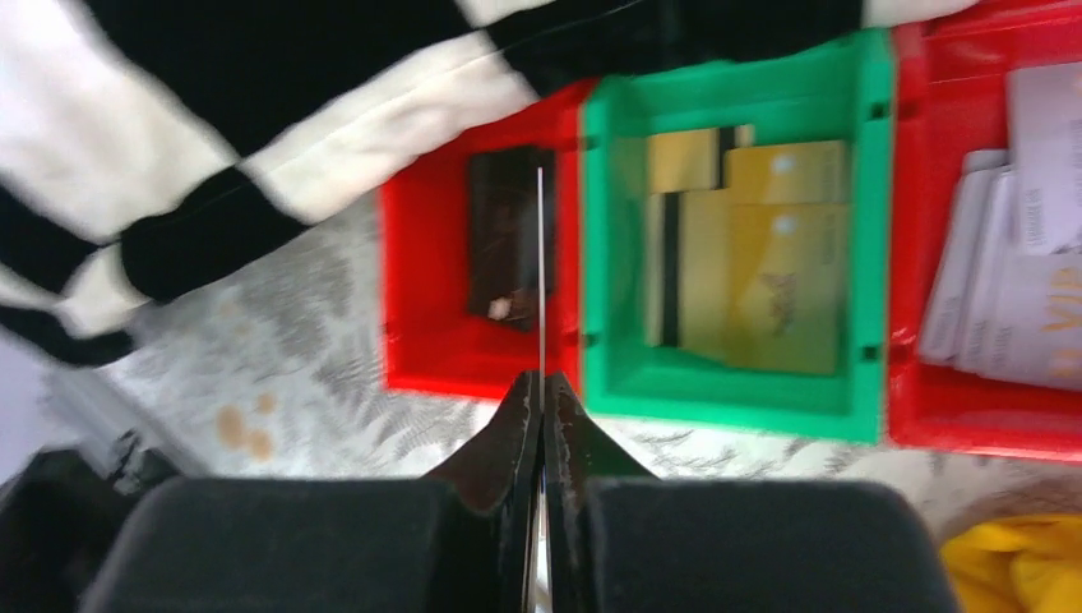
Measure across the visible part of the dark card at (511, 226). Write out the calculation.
True size ≈ 10.9 cm
Opposite edges: (511, 324), (512, 148)
Apparent size = √((512 - 511)² + (324 - 148)²) = 176 px
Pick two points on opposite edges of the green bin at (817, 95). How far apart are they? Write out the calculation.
True size ≈ 11.9 cm
Opposite edges: (585, 227), (887, 236)
Apparent size = √((887 - 585)² + (236 - 227)²) = 302 px
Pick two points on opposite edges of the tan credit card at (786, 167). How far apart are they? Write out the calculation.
True size ≈ 3.0 cm
Opposite edges: (786, 145), (788, 204)
Apparent size = √((788 - 786)² + (204 - 145)²) = 59 px
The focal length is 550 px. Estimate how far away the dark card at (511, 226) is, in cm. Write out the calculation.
Distance from the camera = focal length · true size / apparent size = 550 · 10.9 / 176 = 34.1 cm
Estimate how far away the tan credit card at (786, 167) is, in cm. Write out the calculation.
Distance from the camera = focal length · true size / apparent size = 550 · 3.0 / 59 = 28.0 cm
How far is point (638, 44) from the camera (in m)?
0.24
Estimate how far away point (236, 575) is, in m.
0.03
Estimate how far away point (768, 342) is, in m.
0.29
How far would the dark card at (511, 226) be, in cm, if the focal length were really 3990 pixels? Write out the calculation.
Distance from the camera = focal length · true size / apparent size = 3990 · 10.9 / 176 = 247.1 cm
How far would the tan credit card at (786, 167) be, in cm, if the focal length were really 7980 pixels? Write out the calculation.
Distance from the camera = focal length · true size / apparent size = 7980 · 3.0 / 59 = 405.8 cm
